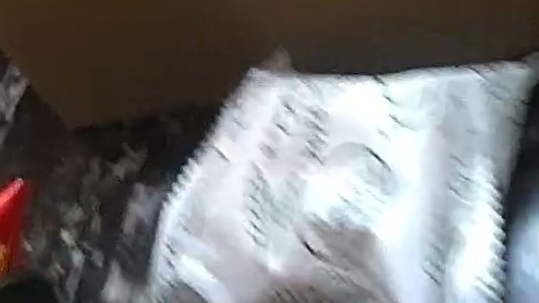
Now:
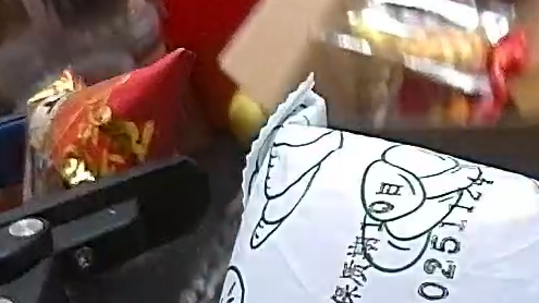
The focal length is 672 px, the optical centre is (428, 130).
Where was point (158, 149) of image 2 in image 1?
moved
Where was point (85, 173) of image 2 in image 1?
moved
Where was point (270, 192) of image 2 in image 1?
moved
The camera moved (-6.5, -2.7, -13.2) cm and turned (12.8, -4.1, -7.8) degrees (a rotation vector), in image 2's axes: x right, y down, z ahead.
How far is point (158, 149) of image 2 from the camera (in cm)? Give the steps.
In image 1: it moved, so can't triangulate
Estimated depth: about 13.8 cm
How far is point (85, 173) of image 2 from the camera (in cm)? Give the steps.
In image 1: it moved, so can't triangulate
Estimated depth: about 12.5 cm
